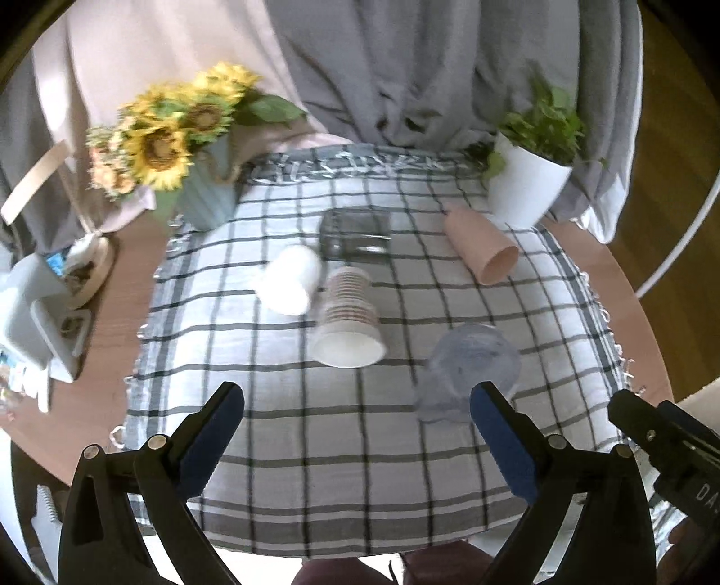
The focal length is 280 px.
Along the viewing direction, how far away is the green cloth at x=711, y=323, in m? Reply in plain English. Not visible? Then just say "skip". skip
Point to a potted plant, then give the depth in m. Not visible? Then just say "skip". x=526, y=183, 0.350 metres
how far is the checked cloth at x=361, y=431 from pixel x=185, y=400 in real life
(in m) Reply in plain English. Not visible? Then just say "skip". Going straight from pixel x=185, y=400 to the checked cloth at x=361, y=431 covers 0.209 metres.
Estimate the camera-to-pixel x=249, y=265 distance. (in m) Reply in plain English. From where the picture was taken, pixel x=249, y=265 is about 0.379 metres away.
